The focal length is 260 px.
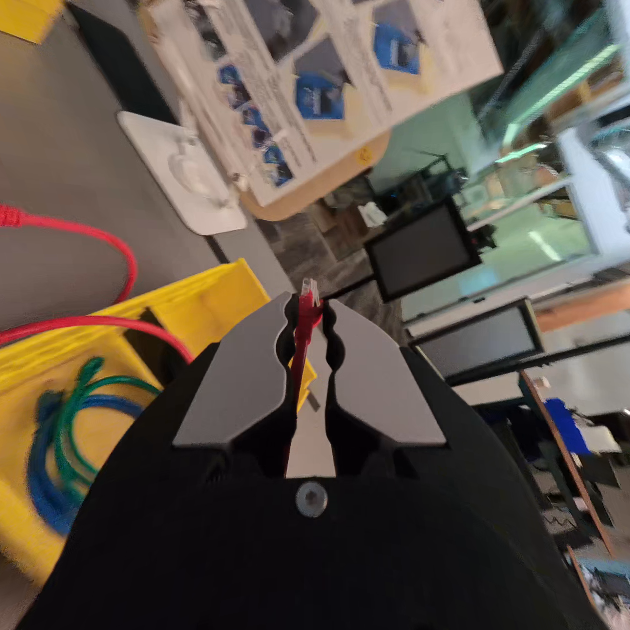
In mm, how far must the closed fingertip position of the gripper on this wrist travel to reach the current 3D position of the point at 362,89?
371

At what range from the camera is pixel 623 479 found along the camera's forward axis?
4972mm

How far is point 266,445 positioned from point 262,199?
1.261 ft

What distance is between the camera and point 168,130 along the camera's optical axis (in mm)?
498

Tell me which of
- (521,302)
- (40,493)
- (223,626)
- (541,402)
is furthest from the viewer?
(541,402)

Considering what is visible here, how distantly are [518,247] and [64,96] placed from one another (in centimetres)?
481.1

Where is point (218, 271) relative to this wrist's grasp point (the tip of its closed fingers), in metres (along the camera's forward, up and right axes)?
(0.187, 0.048, -0.120)

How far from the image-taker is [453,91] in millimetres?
377

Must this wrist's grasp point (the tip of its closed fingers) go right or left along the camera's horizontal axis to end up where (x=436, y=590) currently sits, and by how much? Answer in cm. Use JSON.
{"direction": "right", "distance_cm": 2.0}

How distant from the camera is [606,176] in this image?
2.786m

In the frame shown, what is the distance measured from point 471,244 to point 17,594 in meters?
0.974

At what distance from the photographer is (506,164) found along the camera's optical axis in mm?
4191

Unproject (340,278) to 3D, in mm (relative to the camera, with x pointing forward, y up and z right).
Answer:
(2891, 400, 275)

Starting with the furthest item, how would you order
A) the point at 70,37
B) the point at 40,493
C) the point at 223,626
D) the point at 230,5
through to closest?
the point at 70,37 → the point at 230,5 → the point at 40,493 → the point at 223,626

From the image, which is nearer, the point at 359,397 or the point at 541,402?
the point at 359,397

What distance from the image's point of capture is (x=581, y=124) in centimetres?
262.0

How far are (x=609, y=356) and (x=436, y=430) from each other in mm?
5890

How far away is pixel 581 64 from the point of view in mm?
2714

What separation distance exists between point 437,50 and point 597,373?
19.003 ft

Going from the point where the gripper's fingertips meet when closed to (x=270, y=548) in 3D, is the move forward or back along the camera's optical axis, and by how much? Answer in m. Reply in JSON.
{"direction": "back", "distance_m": 0.101}

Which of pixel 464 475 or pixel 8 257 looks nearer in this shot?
pixel 464 475

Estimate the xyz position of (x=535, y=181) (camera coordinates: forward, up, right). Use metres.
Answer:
(3.329, 1.684, 2.779)

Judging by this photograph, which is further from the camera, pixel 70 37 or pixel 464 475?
pixel 70 37

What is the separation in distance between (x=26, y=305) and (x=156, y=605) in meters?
0.338

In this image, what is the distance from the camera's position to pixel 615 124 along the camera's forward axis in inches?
85.27

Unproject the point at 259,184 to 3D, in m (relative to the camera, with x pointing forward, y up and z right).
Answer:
(0.385, 0.189, -0.081)

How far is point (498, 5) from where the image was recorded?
3978 millimetres
